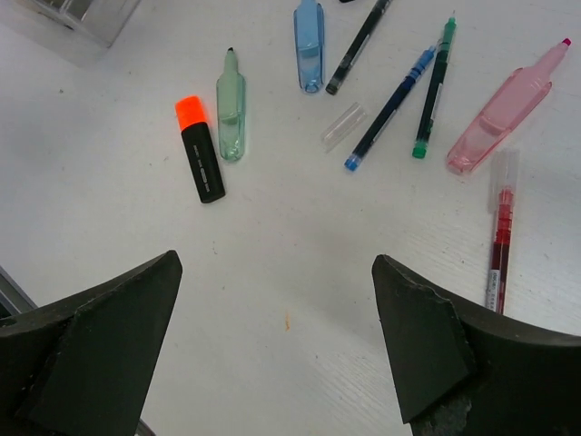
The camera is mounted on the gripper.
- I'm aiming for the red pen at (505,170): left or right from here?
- In this image, the red pen at (505,170) sits on the gripper's right.
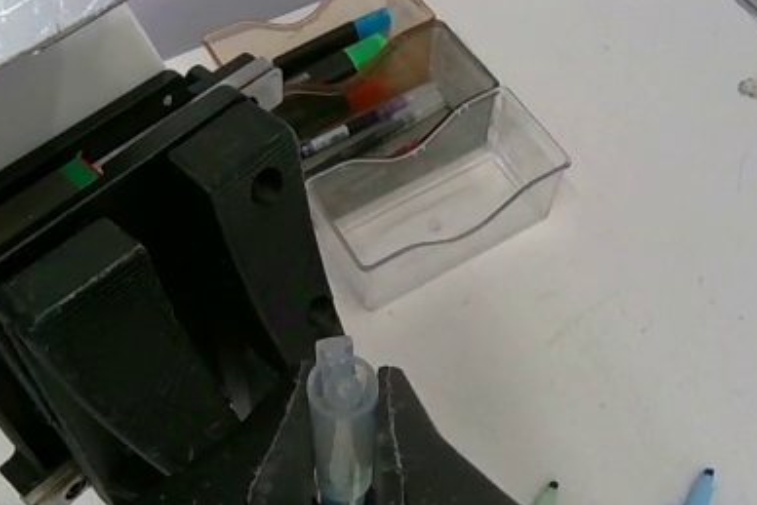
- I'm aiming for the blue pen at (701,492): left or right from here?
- In this image, the blue pen at (701,492) sits on the gripper's right.
